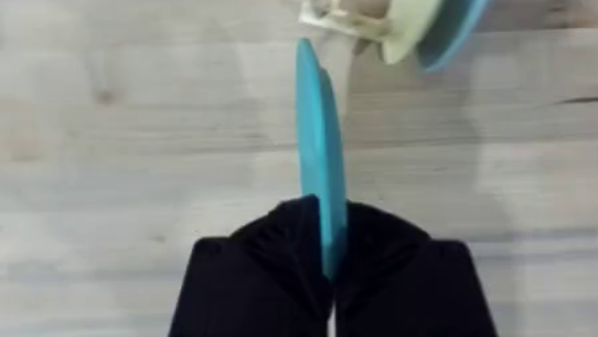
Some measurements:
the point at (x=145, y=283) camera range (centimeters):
45.3
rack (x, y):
(x=352, y=9)
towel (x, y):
towel not visible
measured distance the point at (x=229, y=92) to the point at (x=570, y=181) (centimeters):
30.0
